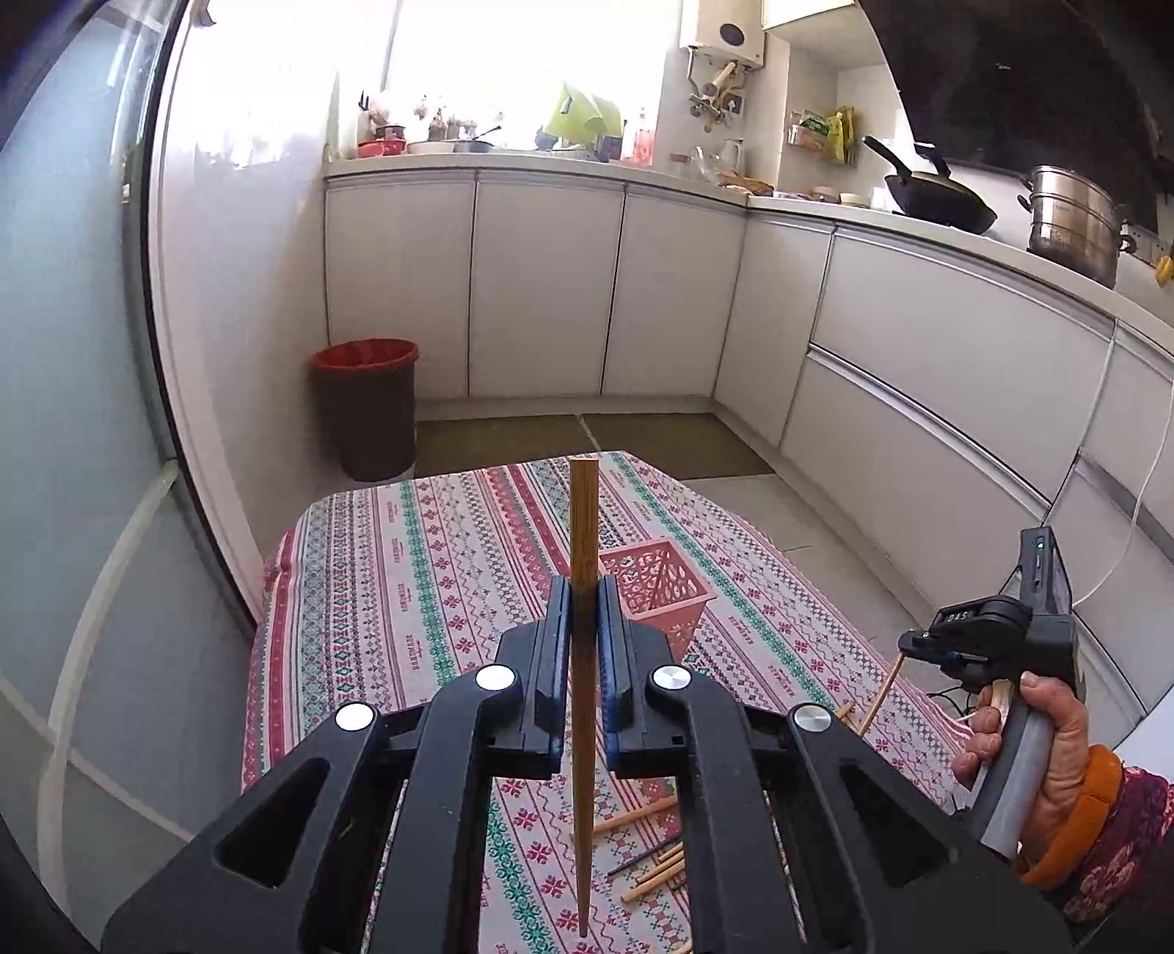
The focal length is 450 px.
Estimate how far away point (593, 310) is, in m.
1.221
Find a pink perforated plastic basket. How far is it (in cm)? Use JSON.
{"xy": [655, 588], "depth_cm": 39.8}
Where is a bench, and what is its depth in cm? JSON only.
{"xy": [412, 588], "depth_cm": 43.4}
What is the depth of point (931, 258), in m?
0.614
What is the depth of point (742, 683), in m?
0.371
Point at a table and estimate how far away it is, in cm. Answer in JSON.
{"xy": [441, 558], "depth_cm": 47.5}
